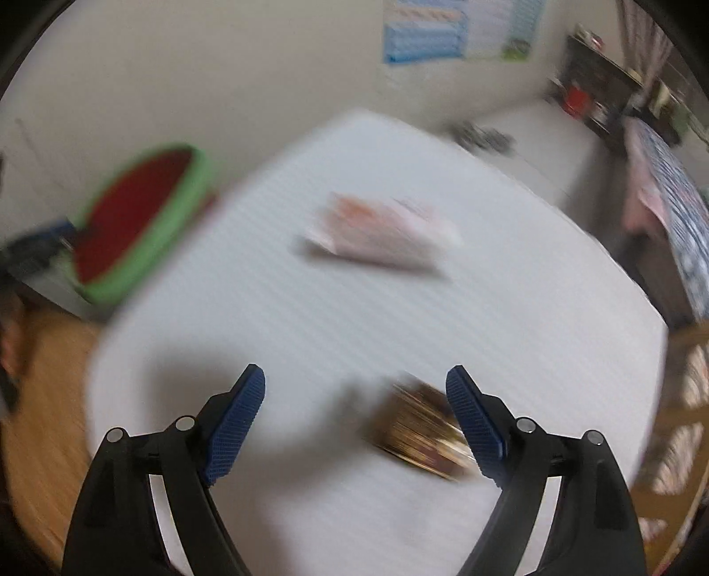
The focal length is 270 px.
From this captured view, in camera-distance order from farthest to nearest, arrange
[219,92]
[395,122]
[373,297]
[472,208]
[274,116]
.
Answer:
[274,116], [219,92], [395,122], [472,208], [373,297]

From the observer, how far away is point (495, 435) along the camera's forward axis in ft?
0.22

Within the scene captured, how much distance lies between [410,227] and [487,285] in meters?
0.08

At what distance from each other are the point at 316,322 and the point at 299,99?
0.57 meters

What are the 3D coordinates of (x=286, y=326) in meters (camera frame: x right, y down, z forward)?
(-0.049, 0.019, 0.190)

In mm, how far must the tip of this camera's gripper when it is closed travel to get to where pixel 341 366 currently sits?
52

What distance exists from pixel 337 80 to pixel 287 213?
21.20 inches

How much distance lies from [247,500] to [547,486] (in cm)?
23.0

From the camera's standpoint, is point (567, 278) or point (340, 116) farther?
point (340, 116)

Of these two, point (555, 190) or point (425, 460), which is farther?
point (555, 190)

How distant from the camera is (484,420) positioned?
7.6cm

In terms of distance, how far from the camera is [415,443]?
15.7cm

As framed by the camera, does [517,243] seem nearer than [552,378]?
No

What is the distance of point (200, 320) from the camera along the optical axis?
0.19 meters

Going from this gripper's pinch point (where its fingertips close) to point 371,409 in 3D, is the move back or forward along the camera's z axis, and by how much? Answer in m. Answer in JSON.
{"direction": "forward", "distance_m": 0.039}

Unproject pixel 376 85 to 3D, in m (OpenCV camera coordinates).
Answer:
(0.059, -0.597, 0.584)

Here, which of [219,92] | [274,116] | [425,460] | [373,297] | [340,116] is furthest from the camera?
[340,116]

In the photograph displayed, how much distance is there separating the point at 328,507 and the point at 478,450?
124mm

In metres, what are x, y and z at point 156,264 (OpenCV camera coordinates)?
(-0.193, -0.034, 0.211)

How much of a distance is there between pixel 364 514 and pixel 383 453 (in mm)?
47

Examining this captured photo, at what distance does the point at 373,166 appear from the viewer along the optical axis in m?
0.25

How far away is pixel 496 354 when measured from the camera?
0.18 m

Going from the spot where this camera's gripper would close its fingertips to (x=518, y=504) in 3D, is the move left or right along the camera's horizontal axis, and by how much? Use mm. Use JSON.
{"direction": "right", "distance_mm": 37}

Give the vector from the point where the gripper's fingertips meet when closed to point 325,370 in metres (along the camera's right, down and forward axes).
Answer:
(-0.021, 0.011, 0.049)

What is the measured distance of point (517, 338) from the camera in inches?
7.26

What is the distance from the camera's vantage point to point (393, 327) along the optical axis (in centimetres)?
19.0

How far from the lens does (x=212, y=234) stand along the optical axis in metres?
0.22
